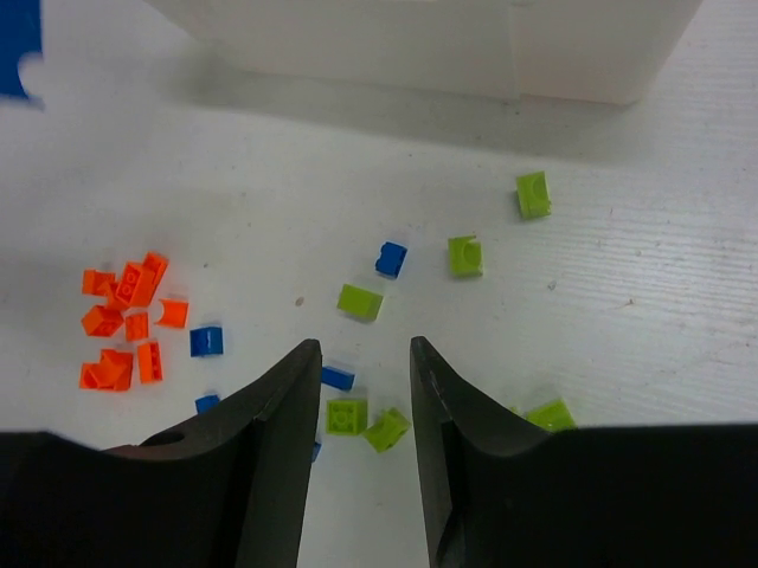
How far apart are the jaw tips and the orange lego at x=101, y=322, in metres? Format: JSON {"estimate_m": 0.216}
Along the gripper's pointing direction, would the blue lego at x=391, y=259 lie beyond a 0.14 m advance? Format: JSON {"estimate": false}
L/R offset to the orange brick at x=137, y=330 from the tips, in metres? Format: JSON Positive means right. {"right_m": -0.145}
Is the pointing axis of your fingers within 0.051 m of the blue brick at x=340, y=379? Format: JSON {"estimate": false}
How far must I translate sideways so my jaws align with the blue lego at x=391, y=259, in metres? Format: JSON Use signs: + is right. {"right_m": 0.011}
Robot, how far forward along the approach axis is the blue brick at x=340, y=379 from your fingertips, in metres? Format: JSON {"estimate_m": 0.033}
